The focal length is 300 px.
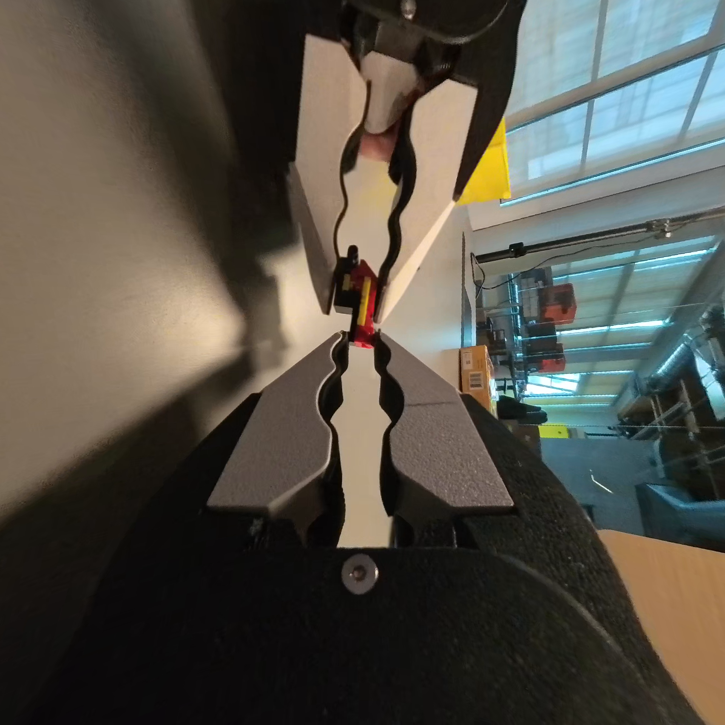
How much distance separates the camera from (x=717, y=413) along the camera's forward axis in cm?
334.4

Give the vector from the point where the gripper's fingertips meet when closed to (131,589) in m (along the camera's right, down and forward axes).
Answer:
(-0.039, 0.052, -0.102)

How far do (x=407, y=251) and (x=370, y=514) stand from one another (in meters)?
0.178

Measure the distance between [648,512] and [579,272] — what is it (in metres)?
3.723

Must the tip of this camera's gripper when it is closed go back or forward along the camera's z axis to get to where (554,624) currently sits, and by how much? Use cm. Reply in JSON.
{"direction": "back", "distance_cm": 10.9}

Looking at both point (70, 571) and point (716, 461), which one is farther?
point (716, 461)

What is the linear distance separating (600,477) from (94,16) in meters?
6.503

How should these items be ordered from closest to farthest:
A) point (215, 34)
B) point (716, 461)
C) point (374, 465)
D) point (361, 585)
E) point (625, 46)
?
point (361, 585), point (215, 34), point (374, 465), point (625, 46), point (716, 461)

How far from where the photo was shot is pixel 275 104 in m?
0.158

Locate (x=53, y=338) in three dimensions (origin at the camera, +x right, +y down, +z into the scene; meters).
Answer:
(-0.078, -0.006, 0.077)

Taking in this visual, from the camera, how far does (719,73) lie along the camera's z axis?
6.976ft

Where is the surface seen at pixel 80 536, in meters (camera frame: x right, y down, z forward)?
(-0.073, 0.045, 0.079)

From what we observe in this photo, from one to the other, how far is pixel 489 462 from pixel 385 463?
0.026 m

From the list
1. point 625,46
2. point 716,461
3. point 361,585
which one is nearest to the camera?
point 361,585

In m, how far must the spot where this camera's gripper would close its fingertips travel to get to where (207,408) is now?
0.076

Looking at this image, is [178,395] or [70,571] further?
[178,395]

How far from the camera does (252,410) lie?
8.9 cm

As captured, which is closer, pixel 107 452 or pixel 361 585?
pixel 361 585

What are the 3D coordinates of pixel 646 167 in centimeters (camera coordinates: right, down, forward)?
(247.2, -170.2, 264.9)

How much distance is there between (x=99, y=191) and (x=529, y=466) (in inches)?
5.44

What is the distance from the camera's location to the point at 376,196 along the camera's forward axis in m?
0.267

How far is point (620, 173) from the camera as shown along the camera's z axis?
2.727m

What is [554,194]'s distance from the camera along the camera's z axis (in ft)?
9.773

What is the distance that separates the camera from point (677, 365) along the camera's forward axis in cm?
419.1

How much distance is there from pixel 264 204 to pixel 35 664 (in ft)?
0.547

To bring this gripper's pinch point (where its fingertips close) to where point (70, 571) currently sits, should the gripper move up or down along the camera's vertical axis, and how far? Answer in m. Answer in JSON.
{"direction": "down", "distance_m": 0.066}

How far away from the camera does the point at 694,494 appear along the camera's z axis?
13.467 ft
